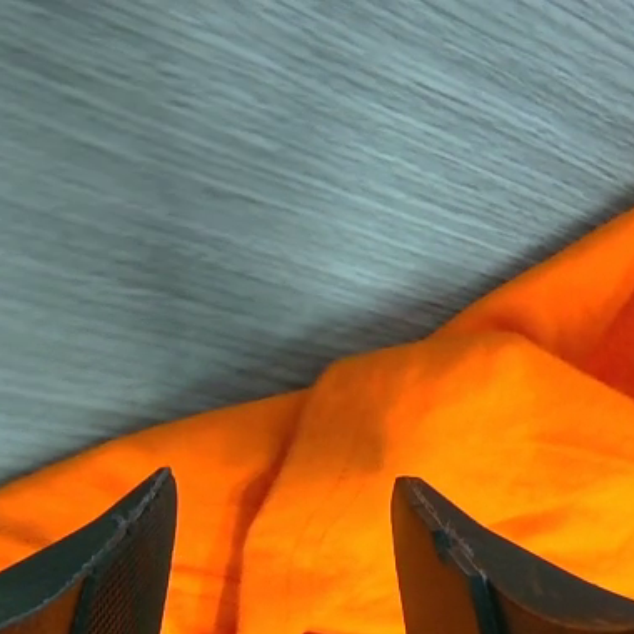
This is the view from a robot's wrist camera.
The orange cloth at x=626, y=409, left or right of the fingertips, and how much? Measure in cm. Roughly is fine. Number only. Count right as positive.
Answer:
8
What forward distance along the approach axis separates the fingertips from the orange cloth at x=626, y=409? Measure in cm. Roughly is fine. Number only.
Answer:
2
